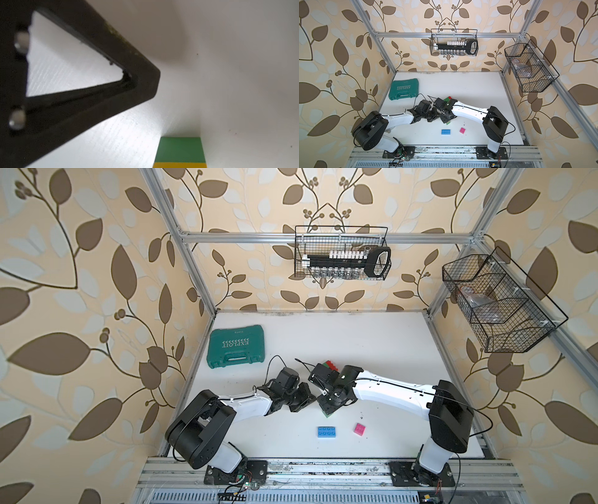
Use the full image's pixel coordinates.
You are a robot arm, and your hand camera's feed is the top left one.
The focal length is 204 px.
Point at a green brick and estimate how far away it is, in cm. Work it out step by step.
Pixel: (179, 149)
Edges: (157, 149), (203, 150)
Size in the image = sqrt((203 - 157)^2 + (150 - 149)^2) = 46 px
Real size ≈ 3.1 cm
Distance from the camera = focal length * real size / size in the image = 204 * 3.1 / 46 = 13.7 cm
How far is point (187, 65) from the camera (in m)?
0.144
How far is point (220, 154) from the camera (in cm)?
16.0
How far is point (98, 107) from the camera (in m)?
0.081
